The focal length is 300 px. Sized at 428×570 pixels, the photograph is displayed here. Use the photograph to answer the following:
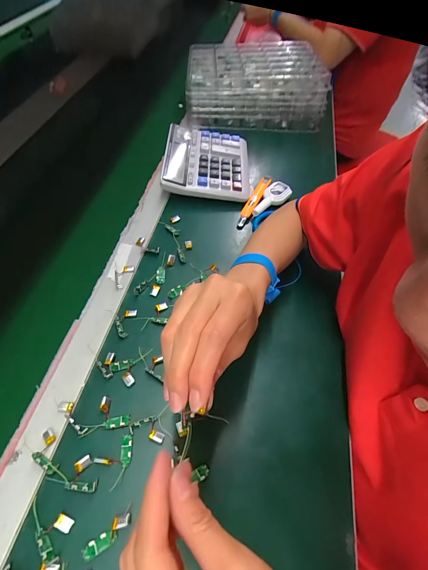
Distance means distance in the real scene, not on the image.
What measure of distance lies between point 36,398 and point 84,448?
0.08 meters

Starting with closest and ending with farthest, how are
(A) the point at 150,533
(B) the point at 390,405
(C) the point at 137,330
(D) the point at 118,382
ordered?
(A) the point at 150,533 < (B) the point at 390,405 < (D) the point at 118,382 < (C) the point at 137,330

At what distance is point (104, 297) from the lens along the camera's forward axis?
1.372ft

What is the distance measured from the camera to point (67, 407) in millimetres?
333

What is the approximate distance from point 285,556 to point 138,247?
0.40 m

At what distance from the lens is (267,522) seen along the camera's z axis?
11.55 inches

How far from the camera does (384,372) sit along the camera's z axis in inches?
11.96

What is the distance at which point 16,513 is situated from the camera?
0.921ft

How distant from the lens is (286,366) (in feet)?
1.22

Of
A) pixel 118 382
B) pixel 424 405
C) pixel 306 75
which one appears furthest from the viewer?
pixel 306 75

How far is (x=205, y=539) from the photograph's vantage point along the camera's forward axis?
0.16m

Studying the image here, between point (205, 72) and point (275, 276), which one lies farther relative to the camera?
point (205, 72)

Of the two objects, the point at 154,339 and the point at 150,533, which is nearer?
the point at 150,533

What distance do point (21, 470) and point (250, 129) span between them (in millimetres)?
702

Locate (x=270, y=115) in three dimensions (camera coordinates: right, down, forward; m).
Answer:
(0.122, -0.365, 0.653)

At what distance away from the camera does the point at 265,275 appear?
0.32 m

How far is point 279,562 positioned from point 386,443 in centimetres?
14.9

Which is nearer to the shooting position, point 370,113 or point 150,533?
point 150,533

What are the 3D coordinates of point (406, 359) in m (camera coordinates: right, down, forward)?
(0.177, 0.068, 0.279)

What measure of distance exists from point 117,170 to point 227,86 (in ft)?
2.33

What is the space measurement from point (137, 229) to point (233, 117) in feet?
1.15

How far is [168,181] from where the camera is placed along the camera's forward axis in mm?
496

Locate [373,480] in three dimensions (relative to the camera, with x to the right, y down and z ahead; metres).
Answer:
(0.163, 0.201, 0.312)
